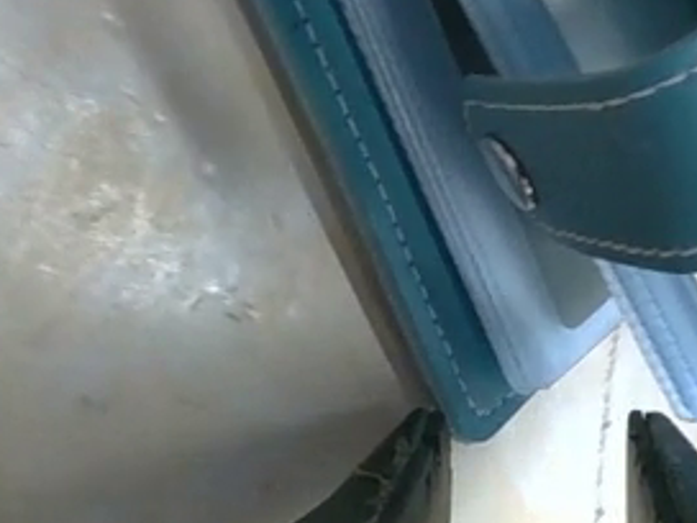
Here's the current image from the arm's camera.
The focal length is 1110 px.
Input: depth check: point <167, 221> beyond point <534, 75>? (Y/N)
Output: Y
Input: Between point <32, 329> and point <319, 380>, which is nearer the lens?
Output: point <32, 329>
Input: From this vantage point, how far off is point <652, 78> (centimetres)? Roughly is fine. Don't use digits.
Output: nine centimetres
